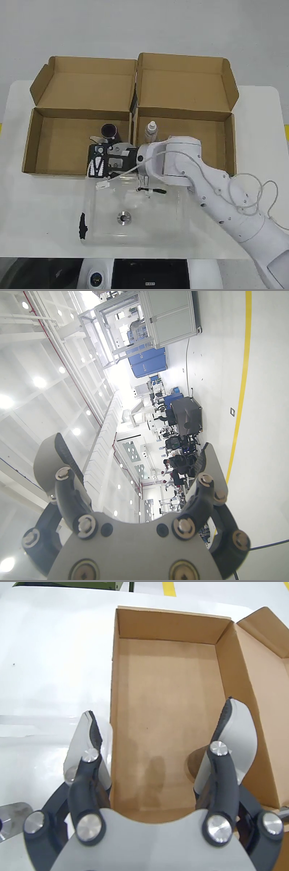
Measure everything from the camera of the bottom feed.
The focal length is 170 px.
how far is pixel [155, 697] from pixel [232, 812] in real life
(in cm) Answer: 25.6
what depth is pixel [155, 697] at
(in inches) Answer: 12.0
